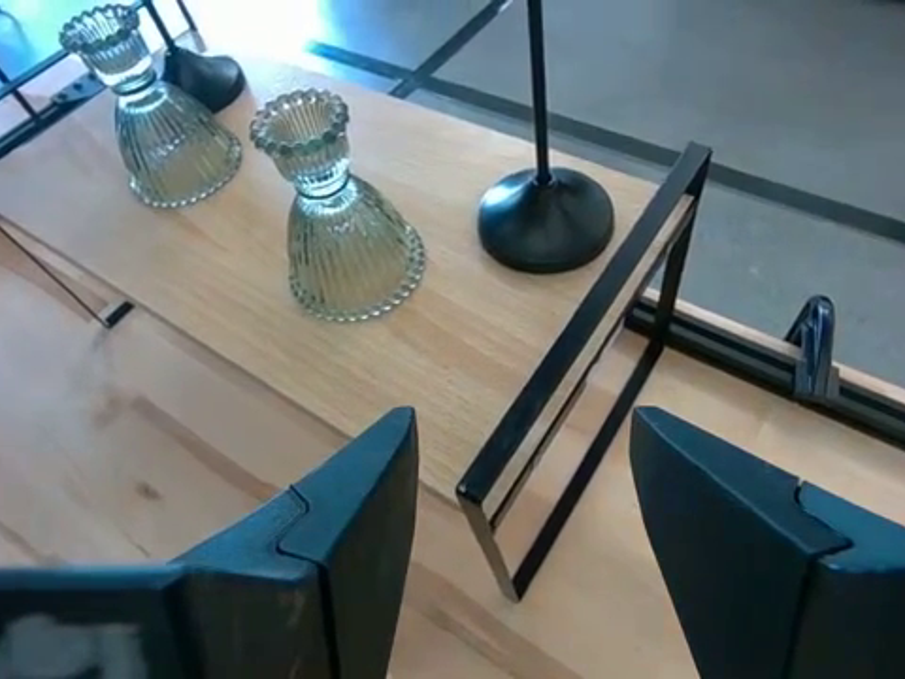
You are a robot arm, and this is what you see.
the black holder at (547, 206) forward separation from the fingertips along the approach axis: 203 millimeters
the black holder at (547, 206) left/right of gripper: right
